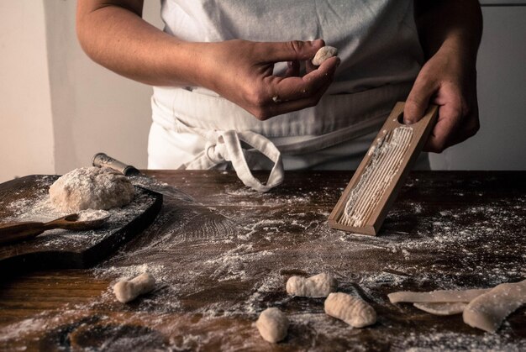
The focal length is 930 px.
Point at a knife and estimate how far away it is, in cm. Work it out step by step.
Pixel: (139, 177)
Edge pixels: (93, 156), (193, 202)
Span in the image = √((193 - 93)² + (202 - 156)²) = 110 px
Physical span ≈ 15.7 cm
Depth = focal length × physical span / span in the image = 930 × 15.7 / 110 = 132.7 cm
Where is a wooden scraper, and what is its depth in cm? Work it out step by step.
Pixel: (382, 172)
Edge pixels: (345, 229), (429, 107)
Span in the image = √((429 - 345)² + (229 - 107)²) = 148 px
Physical span ≈ 18.8 cm
Depth = focal length × physical span / span in the image = 930 × 18.8 / 148 = 118.1 cm
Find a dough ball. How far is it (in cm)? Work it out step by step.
Pixel: (91, 190)
Edge pixels: (49, 192), (133, 186)
Span in the image = √((133 - 49)² + (192 - 186)²) = 84 px
Physical span ≈ 10.6 cm
Depth = focal length × physical span / span in the image = 930 × 10.6 / 84 = 117.4 cm
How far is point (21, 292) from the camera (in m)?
0.998
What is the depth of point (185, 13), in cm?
141.1
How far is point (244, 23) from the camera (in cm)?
135.4
